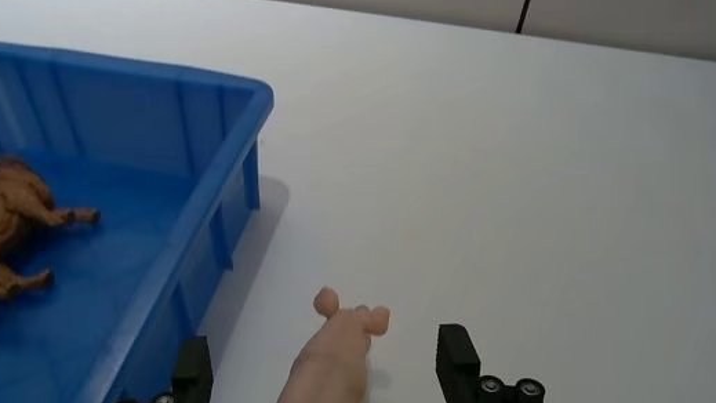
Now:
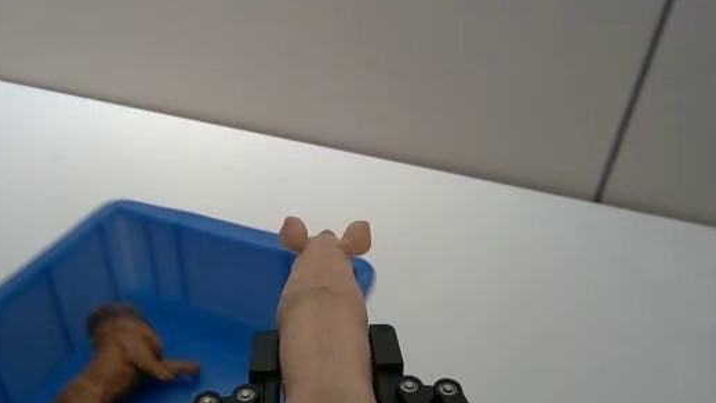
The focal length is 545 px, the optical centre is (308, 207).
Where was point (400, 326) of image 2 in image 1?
[313, 161]
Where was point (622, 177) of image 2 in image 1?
[541, 9]
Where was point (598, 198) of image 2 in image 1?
[519, 29]
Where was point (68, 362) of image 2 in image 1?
out of view
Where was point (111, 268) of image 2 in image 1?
out of view
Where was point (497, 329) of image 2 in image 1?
[411, 157]
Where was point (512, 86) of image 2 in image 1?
out of view
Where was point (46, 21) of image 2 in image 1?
out of view
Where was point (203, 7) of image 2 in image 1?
out of view
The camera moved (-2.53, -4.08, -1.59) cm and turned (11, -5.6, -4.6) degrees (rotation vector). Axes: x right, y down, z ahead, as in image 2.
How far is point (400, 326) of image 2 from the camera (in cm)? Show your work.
In image 1: (313, 161)
Lens distortion: small
Corrected for the turn = (313, 161) rotated by (-11, 5.6, 4.6) degrees = (366, 269)
Disparity in y = 269 − 326 = -57 px
Pixels from centre = 269 − 207 = 62 px
Depth = (focal length × move down − pixels from centre × move ahead) ÷ disparity = (545 × (-4.08) − 62 × (-1.59)) ÷ (-57) = (-2223.6 − (-98.58)) ÷ (-57) = -2125.02 ÷ (-57) = 37.3 cm
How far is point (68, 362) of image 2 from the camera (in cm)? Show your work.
In image 1: out of view, so can't triangulate
Depth by eye ≈ 32.6 cm
